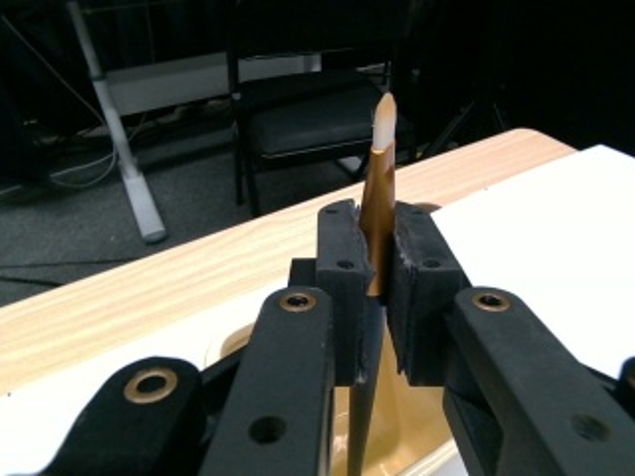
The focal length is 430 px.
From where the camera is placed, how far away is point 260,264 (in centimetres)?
37.2

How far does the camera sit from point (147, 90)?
1.443 metres

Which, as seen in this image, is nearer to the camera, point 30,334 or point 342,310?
point 342,310

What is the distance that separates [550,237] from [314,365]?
35.9 centimetres

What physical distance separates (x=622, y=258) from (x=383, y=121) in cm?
33.9

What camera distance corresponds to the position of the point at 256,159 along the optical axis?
3.197 feet

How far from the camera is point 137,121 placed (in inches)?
70.22

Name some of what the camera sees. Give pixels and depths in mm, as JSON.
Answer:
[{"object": "slim brown pen", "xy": [380, 187], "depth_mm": 96}]

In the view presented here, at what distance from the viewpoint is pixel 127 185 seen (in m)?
1.510

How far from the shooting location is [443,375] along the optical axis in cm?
8.4

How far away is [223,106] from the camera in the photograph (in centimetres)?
201.7

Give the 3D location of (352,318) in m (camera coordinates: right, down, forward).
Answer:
(0.007, 0.015, 0.082)

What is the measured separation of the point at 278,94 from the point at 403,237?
1.095 m

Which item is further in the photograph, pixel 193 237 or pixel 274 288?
pixel 193 237

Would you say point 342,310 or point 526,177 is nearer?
point 342,310

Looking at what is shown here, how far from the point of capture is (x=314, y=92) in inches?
44.45

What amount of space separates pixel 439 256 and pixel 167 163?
67.85 inches

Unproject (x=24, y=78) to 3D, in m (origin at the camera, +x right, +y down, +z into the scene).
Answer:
(-0.997, -0.546, 1.522)
